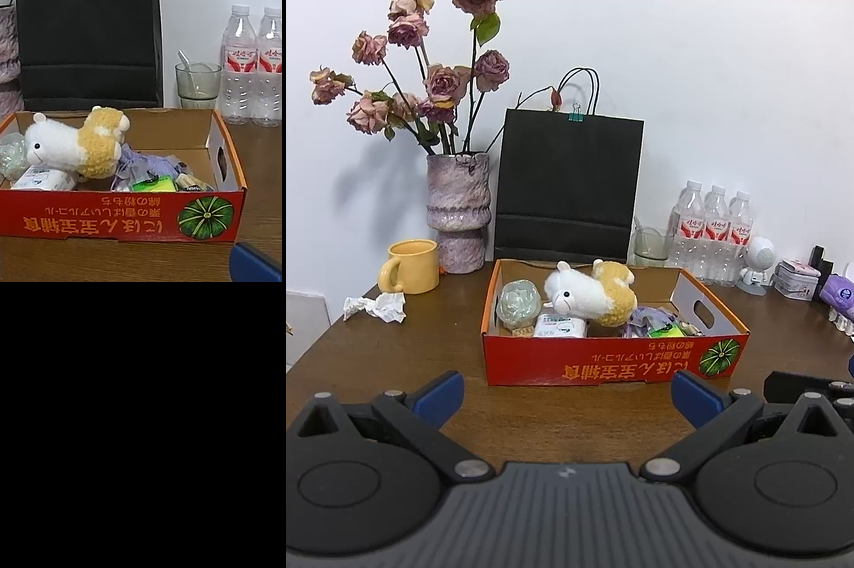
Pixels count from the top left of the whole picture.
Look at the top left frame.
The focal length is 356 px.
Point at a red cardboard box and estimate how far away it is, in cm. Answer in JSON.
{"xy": [95, 222], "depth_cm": 37.5}
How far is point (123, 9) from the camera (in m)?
0.538
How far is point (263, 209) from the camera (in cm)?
42.1
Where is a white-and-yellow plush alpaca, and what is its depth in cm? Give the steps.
Pixel: (76, 143)
Edge pixels: (28, 126), (120, 148)
Size in the image = sqrt((120 - 28)**2 + (148 - 126)**2) = 95 px
Actual size ~ 11.8 cm
Distance = focal length * actual size / size in the image = 356 * 11.8 / 95 = 44.2 cm
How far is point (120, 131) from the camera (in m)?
0.456
